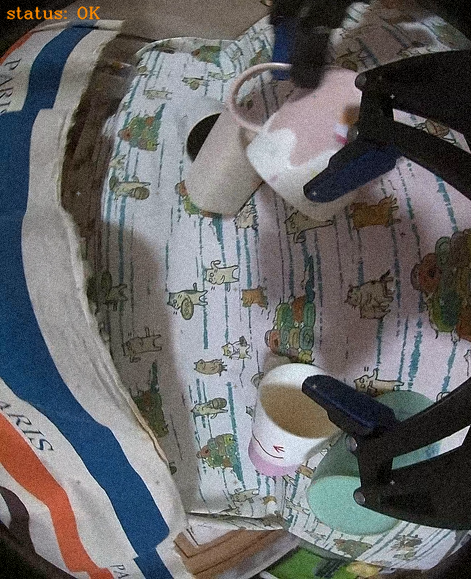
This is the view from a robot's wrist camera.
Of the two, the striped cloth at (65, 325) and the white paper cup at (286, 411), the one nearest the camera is the striped cloth.
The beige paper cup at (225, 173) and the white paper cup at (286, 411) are 23 cm apart.
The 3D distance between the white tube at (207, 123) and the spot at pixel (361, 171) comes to 20 cm.
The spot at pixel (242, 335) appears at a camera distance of 27 cm.
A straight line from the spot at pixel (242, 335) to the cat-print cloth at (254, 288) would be 6 cm long.
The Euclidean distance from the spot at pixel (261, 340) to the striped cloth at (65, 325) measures 20 cm.
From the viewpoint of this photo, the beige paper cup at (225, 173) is 19 cm away.
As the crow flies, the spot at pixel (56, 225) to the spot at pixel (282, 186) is 17 cm.
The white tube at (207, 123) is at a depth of 19 cm.
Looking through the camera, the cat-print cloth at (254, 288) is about 25 cm away.
